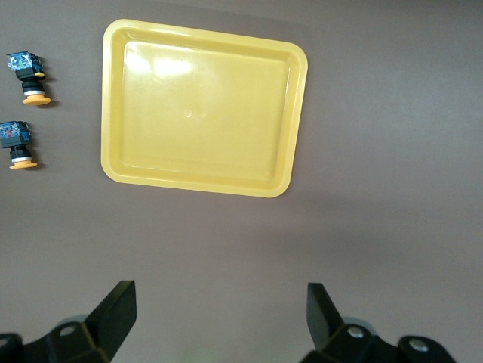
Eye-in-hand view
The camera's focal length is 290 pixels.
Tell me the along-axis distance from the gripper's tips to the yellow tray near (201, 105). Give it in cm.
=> 37.4 cm
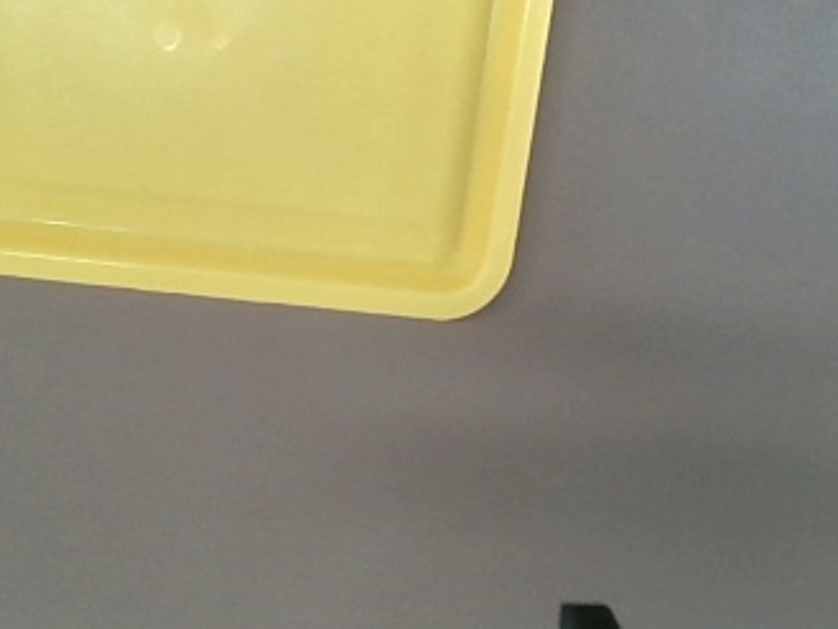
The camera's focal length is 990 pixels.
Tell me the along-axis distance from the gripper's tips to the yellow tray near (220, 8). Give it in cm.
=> 37.6 cm
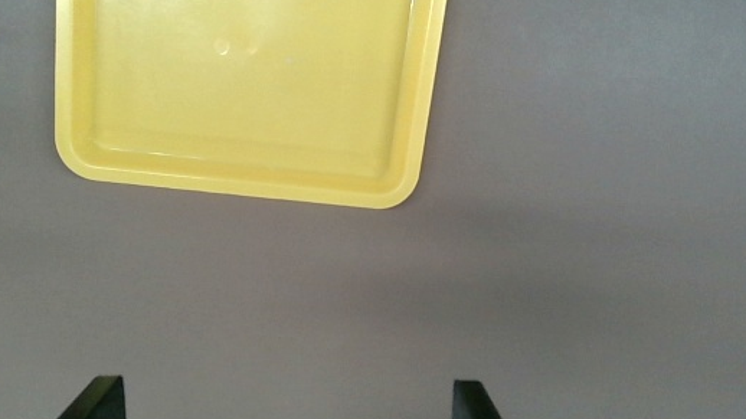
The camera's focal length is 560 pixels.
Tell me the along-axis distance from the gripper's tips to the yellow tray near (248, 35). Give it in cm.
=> 37.0 cm
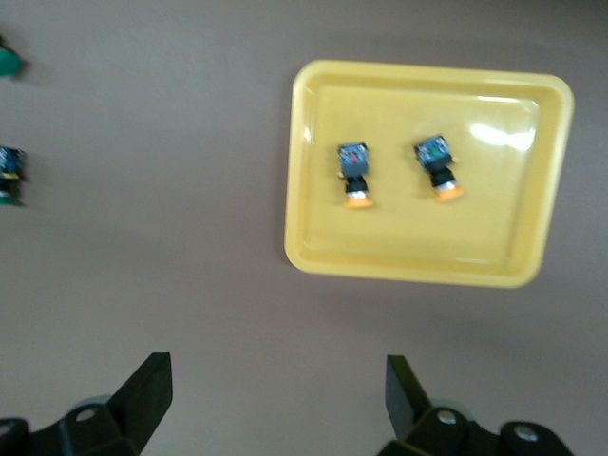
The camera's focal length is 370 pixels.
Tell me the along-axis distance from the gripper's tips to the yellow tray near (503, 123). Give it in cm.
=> 32.1 cm
